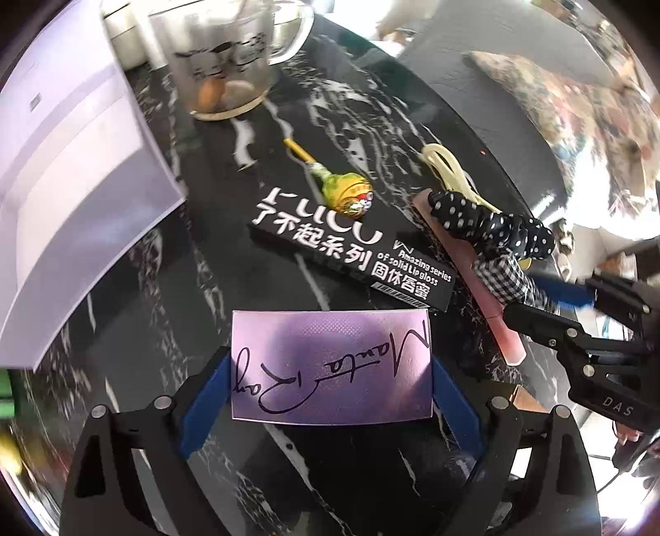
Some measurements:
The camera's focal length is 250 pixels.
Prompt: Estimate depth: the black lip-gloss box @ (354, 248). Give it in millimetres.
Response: about 125 millimetres

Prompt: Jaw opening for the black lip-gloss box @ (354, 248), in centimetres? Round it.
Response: about 3 centimetres

